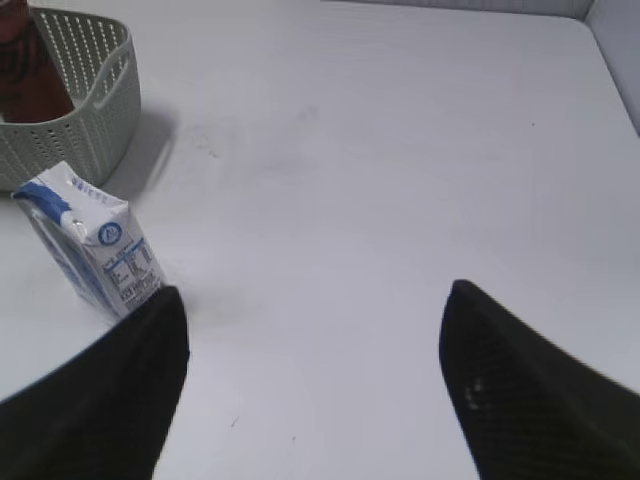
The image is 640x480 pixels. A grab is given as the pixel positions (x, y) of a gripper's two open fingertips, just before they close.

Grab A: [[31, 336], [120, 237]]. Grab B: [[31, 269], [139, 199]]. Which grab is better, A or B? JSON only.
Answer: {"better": "B", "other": "finger_hits_object"}

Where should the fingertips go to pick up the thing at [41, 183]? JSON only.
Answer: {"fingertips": [[40, 275], [126, 193]]}

